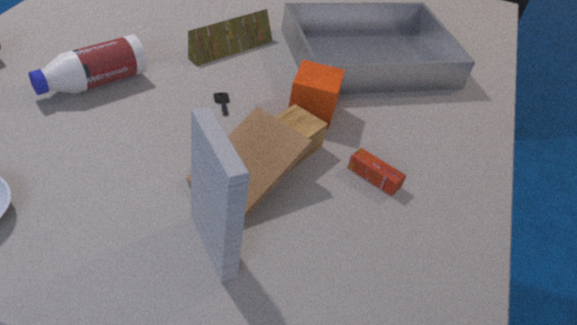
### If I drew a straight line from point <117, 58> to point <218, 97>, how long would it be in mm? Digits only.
141

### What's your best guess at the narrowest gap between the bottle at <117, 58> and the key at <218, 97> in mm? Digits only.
98

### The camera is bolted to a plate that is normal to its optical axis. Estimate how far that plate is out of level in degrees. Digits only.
48

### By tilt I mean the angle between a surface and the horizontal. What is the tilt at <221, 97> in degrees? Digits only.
1

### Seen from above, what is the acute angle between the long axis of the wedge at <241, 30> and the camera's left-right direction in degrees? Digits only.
40

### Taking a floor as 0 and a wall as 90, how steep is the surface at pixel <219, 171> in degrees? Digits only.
89

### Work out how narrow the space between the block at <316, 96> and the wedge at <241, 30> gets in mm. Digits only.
128

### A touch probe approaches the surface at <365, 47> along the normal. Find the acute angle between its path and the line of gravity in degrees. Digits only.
0

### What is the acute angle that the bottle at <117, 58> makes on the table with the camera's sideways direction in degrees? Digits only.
40

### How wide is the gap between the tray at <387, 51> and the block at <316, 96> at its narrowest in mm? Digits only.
6

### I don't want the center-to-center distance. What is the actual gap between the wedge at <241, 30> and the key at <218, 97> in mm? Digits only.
72

